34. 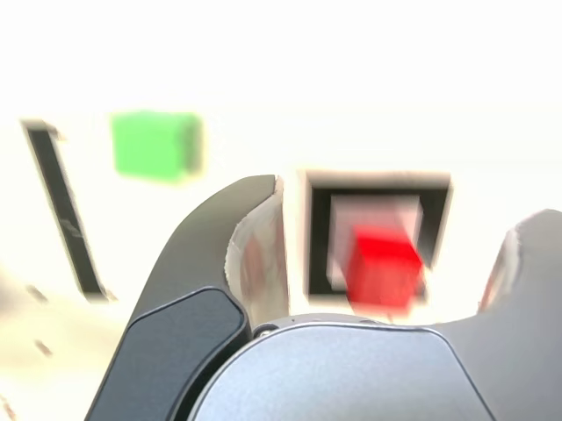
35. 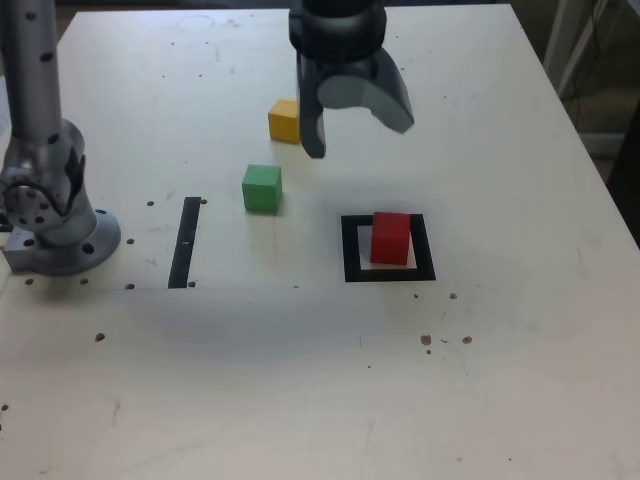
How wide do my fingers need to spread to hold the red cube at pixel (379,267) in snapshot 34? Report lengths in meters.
0.051
